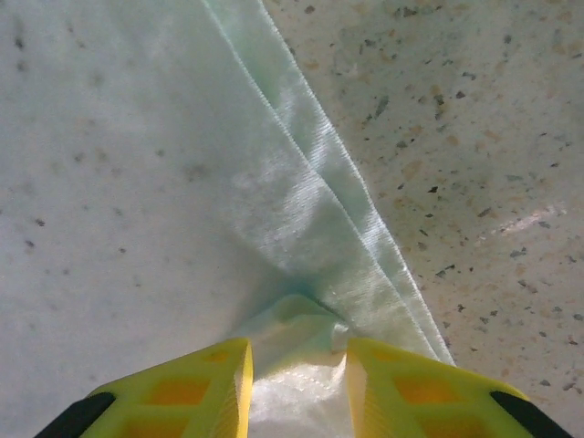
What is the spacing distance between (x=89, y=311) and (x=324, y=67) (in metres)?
0.125

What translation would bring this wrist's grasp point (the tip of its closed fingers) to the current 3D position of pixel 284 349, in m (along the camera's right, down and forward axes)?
(-0.004, 0.005, 0.017)

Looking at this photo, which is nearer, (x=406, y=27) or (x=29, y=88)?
(x=406, y=27)

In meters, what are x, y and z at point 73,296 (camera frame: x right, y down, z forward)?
(-0.085, 0.028, 0.137)

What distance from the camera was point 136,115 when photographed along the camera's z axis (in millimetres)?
98

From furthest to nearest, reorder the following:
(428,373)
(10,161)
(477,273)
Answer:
(10,161) > (477,273) > (428,373)

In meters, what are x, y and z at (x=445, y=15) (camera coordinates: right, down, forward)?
(0.031, -0.042, 0.073)

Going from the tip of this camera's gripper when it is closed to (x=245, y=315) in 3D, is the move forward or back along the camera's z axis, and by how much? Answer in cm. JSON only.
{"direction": "forward", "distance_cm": 2.6}

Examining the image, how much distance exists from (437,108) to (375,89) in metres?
0.014

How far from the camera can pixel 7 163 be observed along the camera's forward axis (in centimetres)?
11.7

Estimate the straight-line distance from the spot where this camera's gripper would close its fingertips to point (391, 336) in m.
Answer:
0.031

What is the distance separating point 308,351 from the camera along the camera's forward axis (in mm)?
107

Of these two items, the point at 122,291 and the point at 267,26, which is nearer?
the point at 267,26

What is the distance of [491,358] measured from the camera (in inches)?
4.06

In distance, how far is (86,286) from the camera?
0.434 ft

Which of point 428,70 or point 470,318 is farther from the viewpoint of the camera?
point 470,318

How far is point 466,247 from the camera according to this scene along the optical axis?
9.1cm

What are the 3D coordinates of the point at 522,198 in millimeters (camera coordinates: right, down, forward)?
(54, -6, 83)

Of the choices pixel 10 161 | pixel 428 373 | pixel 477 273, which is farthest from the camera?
pixel 10 161

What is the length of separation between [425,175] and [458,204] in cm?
1.1

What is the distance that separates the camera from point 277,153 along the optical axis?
9.3 centimetres

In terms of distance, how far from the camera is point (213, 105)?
9.2cm

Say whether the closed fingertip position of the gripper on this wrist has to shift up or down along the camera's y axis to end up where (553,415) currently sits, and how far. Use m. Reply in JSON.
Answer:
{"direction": "down", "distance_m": 0.023}

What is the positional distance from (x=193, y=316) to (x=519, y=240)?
102 millimetres

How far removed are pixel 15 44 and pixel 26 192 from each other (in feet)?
0.155

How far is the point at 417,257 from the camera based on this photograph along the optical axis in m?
0.096
